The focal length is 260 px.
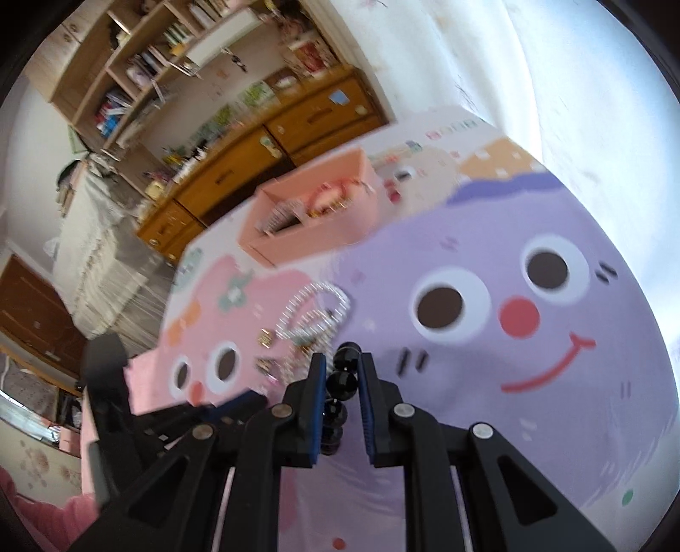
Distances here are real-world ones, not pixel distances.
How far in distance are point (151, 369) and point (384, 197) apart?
0.805 meters

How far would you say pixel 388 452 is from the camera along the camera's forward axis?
61 mm

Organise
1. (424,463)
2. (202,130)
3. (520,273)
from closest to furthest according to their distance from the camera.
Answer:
(424,463) < (520,273) < (202,130)

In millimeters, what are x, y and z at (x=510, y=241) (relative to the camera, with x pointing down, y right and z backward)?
(-45, 149, -192)

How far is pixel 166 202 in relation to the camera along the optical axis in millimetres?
857

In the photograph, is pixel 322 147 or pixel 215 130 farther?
pixel 215 130

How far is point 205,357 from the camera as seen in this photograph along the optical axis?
1.027 ft

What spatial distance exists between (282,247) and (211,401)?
0.680ft

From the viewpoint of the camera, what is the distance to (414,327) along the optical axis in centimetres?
20.1

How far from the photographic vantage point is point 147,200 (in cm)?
92.4

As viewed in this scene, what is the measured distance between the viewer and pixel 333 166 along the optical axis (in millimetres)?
322

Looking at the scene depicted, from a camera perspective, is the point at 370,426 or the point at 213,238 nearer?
the point at 370,426

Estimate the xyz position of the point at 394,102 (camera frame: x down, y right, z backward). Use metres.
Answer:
(-0.390, 0.108, -0.419)

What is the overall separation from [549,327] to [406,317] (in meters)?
0.119

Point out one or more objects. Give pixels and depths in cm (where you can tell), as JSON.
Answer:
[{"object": "pearls", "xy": [315, 314], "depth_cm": 25.6}, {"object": "pink box", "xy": [306, 229], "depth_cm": 26.1}, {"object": "black bead bracelet", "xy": [342, 382]}]

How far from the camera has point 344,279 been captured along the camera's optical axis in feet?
0.859

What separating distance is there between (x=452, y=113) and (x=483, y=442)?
1.504 feet

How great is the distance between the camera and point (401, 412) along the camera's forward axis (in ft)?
0.242
